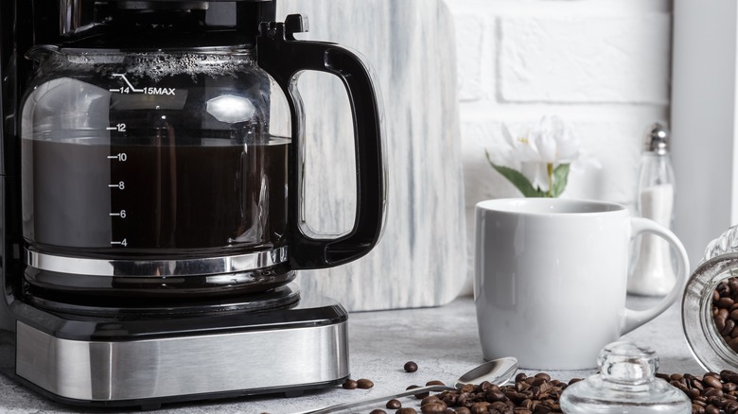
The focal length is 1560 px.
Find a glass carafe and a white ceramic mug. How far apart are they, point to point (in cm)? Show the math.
Glass carafe: pixel (179, 171), depth ≈ 81.8 cm
White ceramic mug: pixel (557, 280), depth ≈ 89.5 cm
Gap across the image ≈ 21.6 cm
Depth gap = 89.5 − 81.8 = 7.7 cm
Straight-line distance = √(gap across the image² + depth gap²) = √(21.6² + 7.7²) = 22.9 cm
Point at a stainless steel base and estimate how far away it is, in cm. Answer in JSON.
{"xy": [184, 363], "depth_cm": 80.9}
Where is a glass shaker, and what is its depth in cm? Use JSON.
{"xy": [658, 211], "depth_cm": 113.0}
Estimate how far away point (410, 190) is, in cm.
108.2
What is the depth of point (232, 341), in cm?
81.6
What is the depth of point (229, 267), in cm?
83.5
